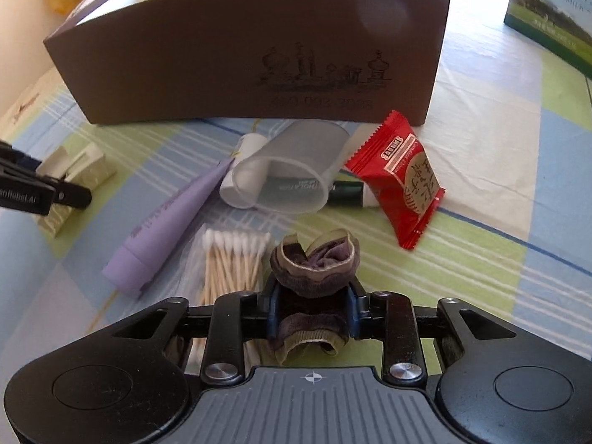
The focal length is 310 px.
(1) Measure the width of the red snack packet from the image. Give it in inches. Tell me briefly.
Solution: The red snack packet: about 1.5in.
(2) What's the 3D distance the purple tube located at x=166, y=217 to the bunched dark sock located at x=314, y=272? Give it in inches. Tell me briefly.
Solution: Roughly 4.3in.
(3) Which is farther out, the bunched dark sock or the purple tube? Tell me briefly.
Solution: the purple tube
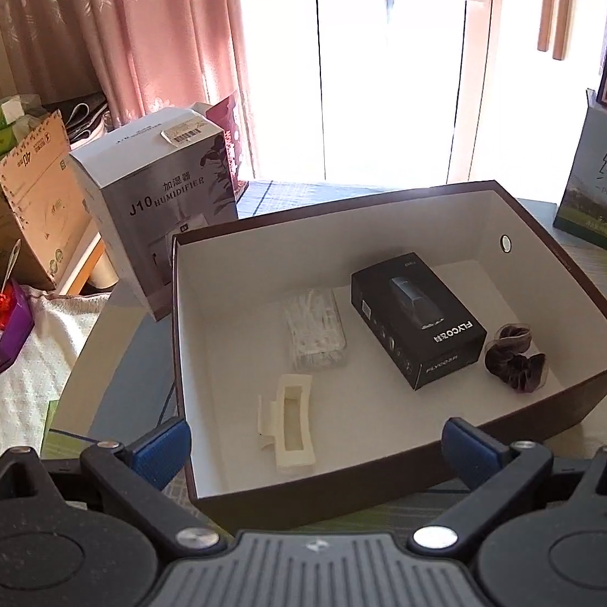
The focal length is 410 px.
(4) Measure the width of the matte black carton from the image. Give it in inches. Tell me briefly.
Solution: The matte black carton: about 3.5in.
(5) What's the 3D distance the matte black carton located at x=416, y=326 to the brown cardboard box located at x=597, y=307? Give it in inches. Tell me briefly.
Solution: Roughly 6.7in.
